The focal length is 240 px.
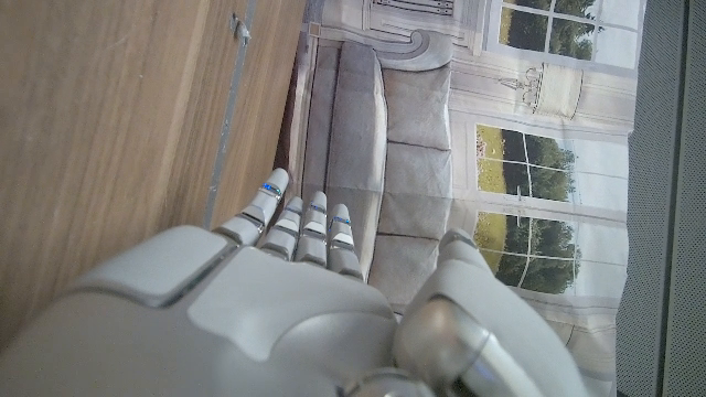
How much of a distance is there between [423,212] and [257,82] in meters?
0.380

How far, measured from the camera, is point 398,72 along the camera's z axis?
55.8 cm

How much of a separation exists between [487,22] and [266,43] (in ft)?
1.755

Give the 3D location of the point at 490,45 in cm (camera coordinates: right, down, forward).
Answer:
(31.9, -35.6, 58.5)

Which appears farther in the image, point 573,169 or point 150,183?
point 573,169

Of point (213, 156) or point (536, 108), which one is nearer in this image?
point (213, 156)

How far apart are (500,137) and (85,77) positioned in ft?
2.172

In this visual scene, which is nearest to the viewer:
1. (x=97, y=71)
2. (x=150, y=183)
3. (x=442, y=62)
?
(x=97, y=71)

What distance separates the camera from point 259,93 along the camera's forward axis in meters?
0.351

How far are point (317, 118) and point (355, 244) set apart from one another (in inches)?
10.43

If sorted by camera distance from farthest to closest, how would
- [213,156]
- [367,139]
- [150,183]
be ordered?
[367,139]
[213,156]
[150,183]

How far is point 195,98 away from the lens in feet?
0.629

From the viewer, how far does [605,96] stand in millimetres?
619

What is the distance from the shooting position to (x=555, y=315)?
572 mm

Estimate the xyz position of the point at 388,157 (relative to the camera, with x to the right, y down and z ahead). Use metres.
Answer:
(0.068, -0.098, 0.522)

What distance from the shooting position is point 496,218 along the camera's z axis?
537 millimetres

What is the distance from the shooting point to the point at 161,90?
0.152 metres

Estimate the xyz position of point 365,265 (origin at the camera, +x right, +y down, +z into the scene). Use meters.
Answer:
(0.020, 0.120, 0.547)

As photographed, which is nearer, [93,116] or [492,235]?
[93,116]

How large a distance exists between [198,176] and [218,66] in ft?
0.305

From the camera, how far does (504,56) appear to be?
1.939ft

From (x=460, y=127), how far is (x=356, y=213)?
30.4 cm

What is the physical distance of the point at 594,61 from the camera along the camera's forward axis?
0.610m
